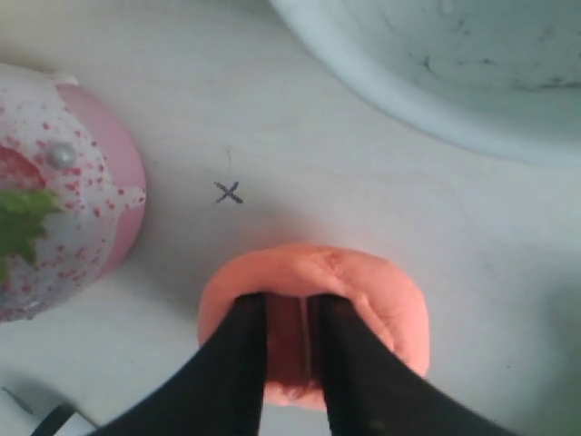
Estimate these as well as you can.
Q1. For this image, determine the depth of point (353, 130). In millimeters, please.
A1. Relative to the camera, point (353, 130) sits at a depth of 129 millimeters.

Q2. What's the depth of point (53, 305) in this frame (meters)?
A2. From the lens, point (53, 305) is about 0.116 meters away.

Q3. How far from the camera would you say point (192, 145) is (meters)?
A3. Point (192, 145) lies at roughly 0.135 meters from the camera.

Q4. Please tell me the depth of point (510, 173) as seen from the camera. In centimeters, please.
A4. Seen from the camera, point (510, 173) lies at a depth of 12.7 centimeters.

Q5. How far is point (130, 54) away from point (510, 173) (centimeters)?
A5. The vector from point (130, 54) to point (510, 173) has a length of 11.5 centimeters.

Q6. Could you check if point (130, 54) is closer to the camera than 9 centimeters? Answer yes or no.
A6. No

